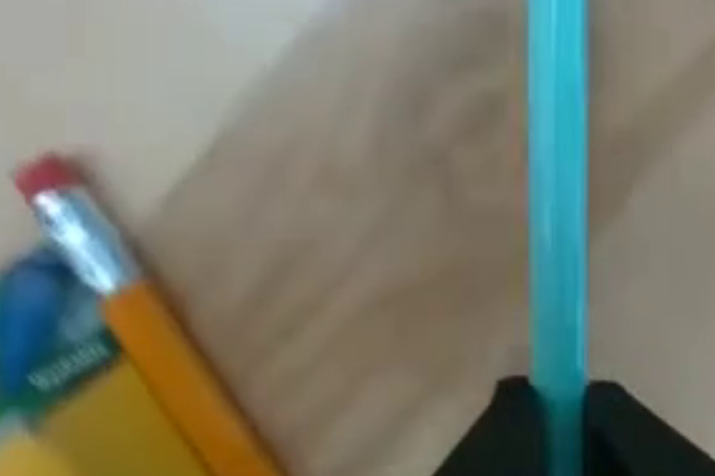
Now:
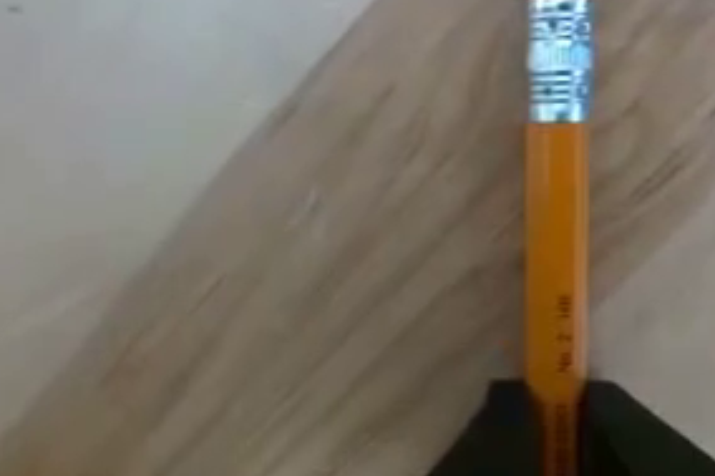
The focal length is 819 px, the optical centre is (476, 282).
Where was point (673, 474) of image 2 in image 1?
on the gripper
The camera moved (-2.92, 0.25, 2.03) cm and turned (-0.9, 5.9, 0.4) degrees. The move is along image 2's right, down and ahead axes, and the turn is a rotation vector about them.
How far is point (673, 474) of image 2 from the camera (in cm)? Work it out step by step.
In image 1: it moves with the camera, so can't triangulate
Depth ≈ 7.8 cm
